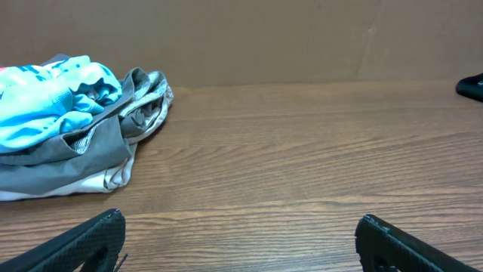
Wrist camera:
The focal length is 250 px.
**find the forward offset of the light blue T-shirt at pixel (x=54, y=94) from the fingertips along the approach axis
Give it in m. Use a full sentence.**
Looking down the gripper's axis, the fingertips are behind the light blue T-shirt at pixel (x=54, y=94) by 0.211m.

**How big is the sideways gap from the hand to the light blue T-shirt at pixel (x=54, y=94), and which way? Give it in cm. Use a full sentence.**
Relative to the jaws, the side-to-side position of the light blue T-shirt at pixel (x=54, y=94) is 22.4cm to the left.

